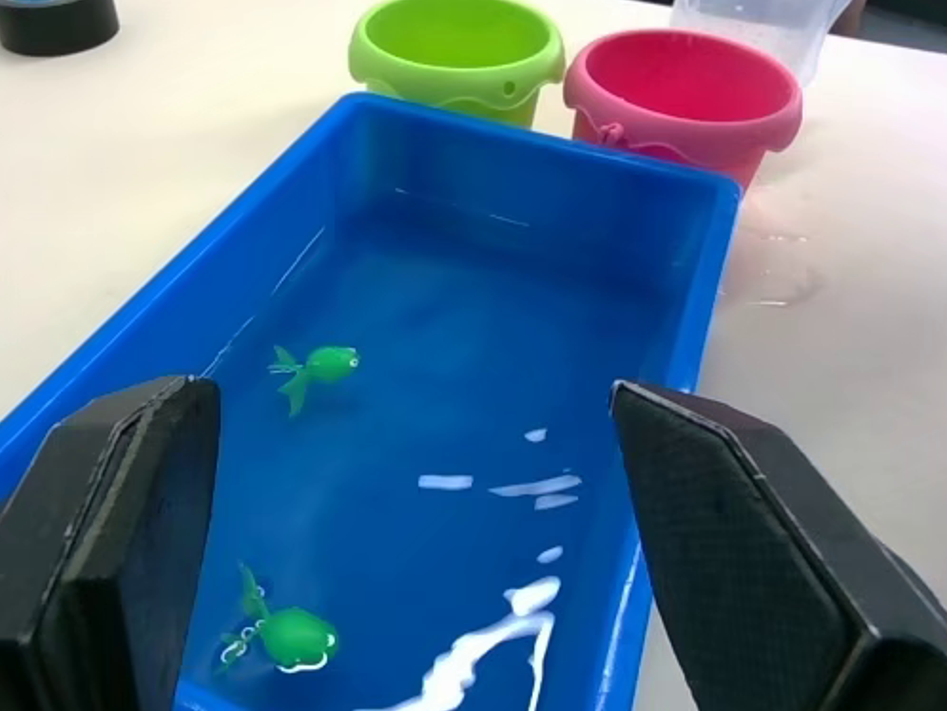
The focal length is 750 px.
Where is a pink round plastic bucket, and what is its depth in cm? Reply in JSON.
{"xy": [696, 99], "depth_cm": 42.4}
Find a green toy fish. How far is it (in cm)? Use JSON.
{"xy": [295, 637], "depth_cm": 23.3}
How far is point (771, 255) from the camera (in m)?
0.410
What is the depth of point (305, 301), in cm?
35.7
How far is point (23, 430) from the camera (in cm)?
22.9
